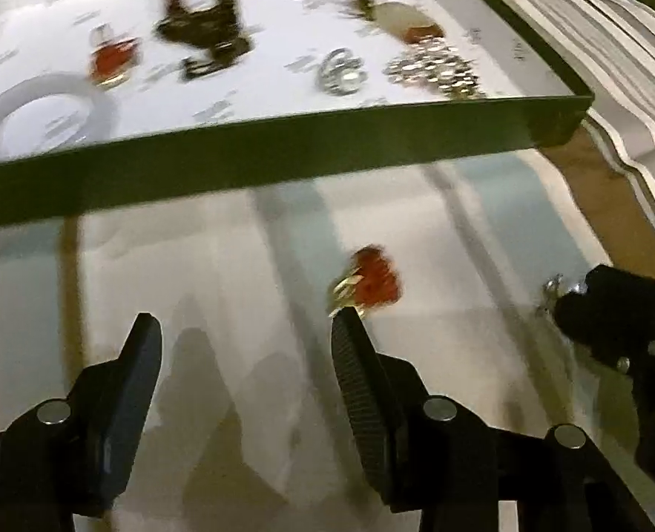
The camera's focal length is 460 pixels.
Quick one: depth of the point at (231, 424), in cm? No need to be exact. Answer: Maybe 13 centimetres.
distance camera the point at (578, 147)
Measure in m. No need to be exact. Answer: Depth: 0.22 metres.
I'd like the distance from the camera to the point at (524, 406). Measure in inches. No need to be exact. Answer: 6 inches.
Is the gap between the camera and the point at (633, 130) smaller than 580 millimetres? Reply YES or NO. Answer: YES
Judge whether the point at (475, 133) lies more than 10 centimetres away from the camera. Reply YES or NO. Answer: YES
